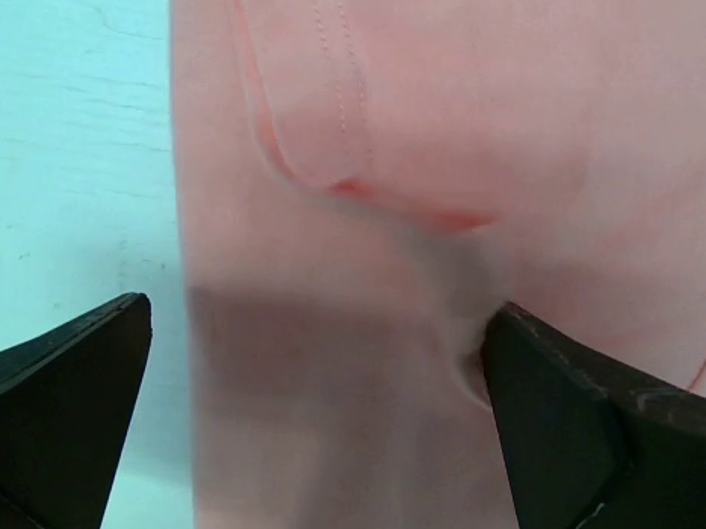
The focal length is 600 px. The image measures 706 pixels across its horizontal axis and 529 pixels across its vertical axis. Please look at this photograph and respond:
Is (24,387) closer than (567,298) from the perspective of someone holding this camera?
Yes

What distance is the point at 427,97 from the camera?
0.160 metres

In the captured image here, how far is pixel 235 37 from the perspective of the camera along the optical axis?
168mm

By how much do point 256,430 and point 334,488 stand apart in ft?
0.096

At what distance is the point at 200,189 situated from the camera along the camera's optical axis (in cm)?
17.3

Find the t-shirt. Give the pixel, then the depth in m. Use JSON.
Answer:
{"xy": [541, 56], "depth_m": 0.156}

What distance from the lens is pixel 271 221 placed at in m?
0.169

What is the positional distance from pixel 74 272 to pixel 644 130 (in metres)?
0.175

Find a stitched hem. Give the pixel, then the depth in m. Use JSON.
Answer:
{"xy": [316, 73], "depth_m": 0.162}

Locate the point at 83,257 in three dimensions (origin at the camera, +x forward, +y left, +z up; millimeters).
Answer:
(190, 88, 2)

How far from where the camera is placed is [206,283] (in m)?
0.175

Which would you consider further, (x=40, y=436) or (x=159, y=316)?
(x=159, y=316)

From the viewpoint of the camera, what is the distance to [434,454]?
0.574 ft

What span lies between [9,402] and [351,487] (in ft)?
0.375

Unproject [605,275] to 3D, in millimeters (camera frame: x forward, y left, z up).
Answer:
(160, -67, -3)

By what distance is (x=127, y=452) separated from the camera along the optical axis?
0.199 metres

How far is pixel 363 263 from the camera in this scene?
168 millimetres

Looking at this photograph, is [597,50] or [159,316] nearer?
[597,50]

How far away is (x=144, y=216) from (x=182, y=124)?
32 millimetres
